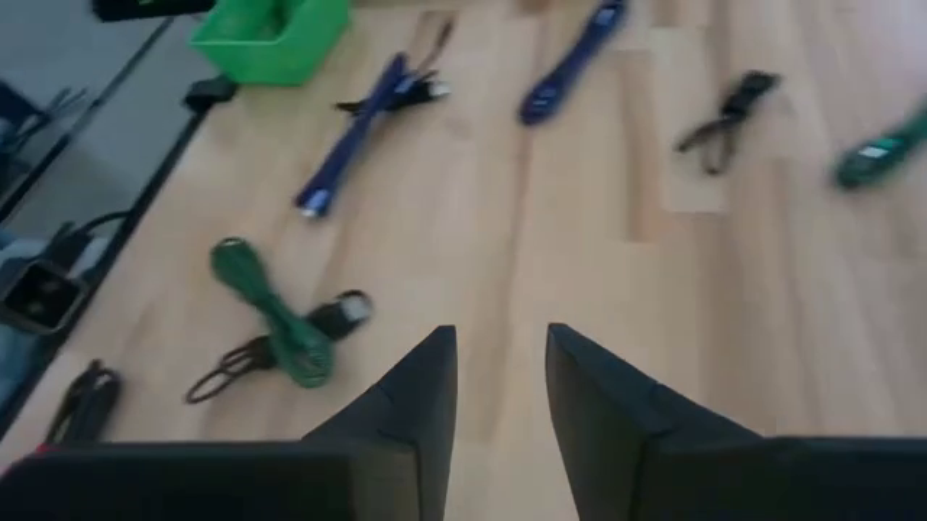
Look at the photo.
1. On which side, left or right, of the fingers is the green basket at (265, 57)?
left
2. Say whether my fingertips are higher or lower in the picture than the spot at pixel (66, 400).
higher
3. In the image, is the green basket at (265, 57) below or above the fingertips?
above
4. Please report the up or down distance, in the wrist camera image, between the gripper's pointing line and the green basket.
up: 3.3 inches
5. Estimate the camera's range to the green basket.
17.3 inches
